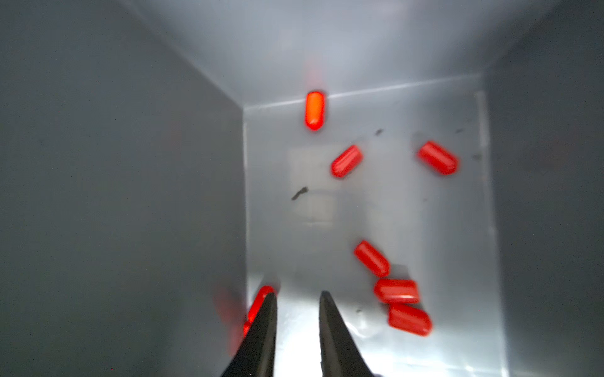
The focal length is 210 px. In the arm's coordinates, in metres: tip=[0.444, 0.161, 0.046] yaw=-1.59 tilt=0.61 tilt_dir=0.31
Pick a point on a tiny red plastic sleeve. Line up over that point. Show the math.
Tiny red plastic sleeve: at (370, 257)
Where the gripper would land: (310, 287)
Error right in the image ≈ 0.032 m
Error up in the image ≈ 0.018 m
Image right, in the arm's axes = (cos(yaw), sin(yaw)) = (cos(-1.59), sin(-1.59)) = (-0.019, -1.000)
Image up, in the arm's axes = (-sin(yaw), cos(yaw)) = (1.000, -0.019)
Move = error right × image right + error up × image up = 0.032 × (-0.019, -1.000) + 0.018 × (1.000, -0.019) = (0.017, -0.032) m
New position = tip + move = (0.444, 0.161) + (0.017, -0.032) = (0.461, 0.129) m
Length of the move = √(0.017² + (-0.032)²) = 0.036 m
Already lined up (within 0.02 m)? 0.036 ≥ 0.02, so no
